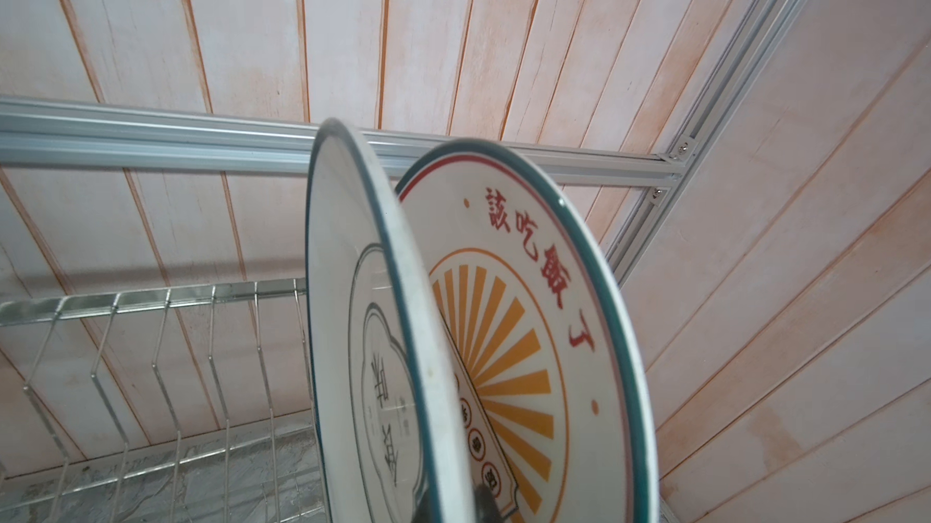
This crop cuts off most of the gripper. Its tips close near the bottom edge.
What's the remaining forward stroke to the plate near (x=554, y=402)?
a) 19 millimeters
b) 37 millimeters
a)
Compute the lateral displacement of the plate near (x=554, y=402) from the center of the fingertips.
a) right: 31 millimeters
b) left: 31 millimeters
a)
